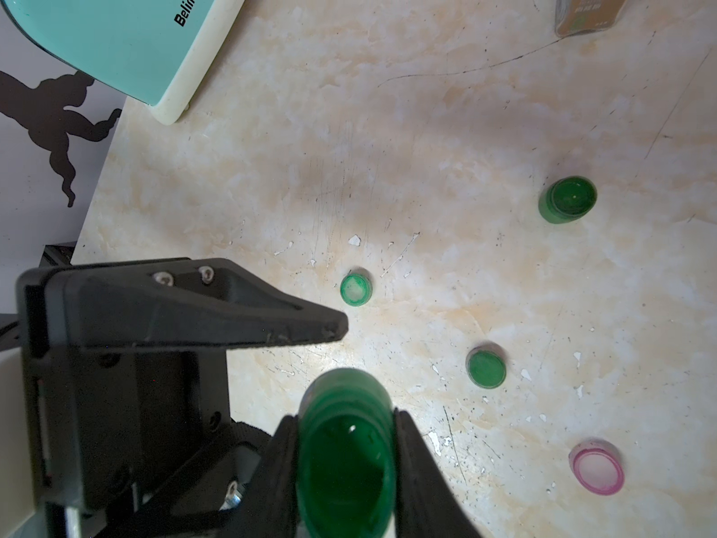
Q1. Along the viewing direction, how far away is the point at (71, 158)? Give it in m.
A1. Around 0.48 m

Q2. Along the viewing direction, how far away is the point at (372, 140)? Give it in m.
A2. Around 0.33 m

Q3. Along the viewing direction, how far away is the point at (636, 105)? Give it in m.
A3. Around 0.26 m

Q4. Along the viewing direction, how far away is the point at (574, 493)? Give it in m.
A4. Around 0.27 m

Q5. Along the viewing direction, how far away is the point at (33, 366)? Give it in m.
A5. Around 0.09 m

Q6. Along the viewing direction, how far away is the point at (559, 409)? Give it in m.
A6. Around 0.28 m

